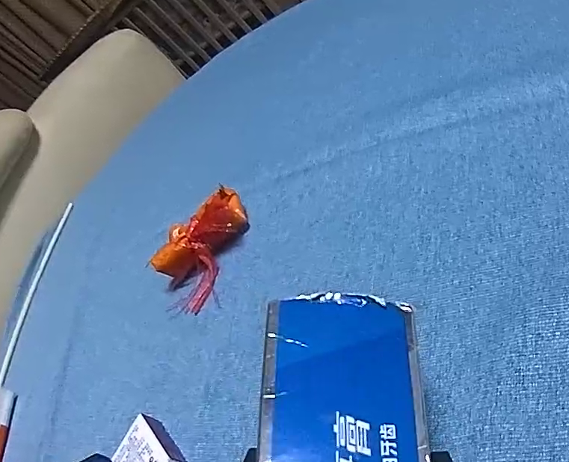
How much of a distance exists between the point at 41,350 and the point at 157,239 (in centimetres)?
20.4

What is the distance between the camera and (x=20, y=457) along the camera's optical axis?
34.5 cm

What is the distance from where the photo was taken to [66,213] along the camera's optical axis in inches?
27.92

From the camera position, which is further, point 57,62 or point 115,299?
point 57,62

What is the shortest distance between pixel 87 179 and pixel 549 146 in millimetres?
771

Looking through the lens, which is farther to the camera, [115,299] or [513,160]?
[115,299]

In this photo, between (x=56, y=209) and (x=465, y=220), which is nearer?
(x=465, y=220)

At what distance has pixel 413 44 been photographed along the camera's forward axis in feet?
1.086

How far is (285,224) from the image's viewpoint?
0.888 ft

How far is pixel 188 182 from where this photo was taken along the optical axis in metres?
0.420

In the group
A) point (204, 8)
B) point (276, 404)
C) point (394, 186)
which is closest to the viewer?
point (276, 404)

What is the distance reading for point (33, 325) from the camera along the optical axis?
51.9 cm

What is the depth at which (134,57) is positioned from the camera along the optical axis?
913 millimetres

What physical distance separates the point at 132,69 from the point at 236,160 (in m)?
0.663

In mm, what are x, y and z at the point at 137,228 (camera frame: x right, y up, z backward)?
(-143, 7, -436)

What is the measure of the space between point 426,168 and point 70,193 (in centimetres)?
70.1

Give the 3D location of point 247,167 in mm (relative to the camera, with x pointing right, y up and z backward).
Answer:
(-29, 50, -355)

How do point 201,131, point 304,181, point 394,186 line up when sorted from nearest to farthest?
point 394,186 < point 304,181 < point 201,131

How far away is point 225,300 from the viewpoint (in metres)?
0.262

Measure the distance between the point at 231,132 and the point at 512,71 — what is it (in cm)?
26.2

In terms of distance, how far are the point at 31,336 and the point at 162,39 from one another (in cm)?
197.9

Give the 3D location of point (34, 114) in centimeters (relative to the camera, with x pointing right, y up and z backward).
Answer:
(-46.7, 24.3, -75.7)

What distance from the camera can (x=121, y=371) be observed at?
0.296 m
